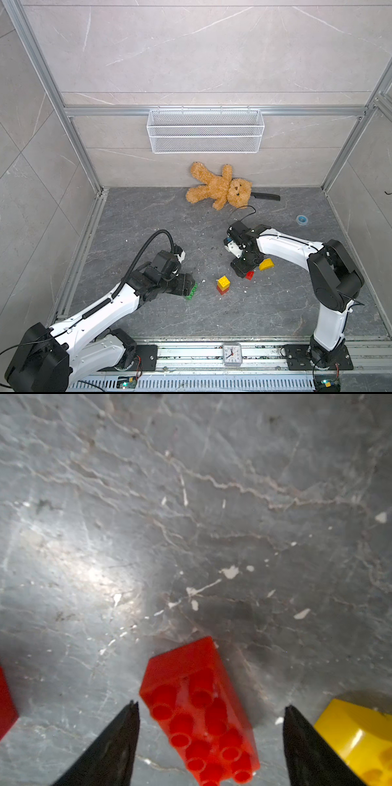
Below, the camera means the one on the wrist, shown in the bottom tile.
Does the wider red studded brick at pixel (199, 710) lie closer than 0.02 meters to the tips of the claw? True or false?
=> True
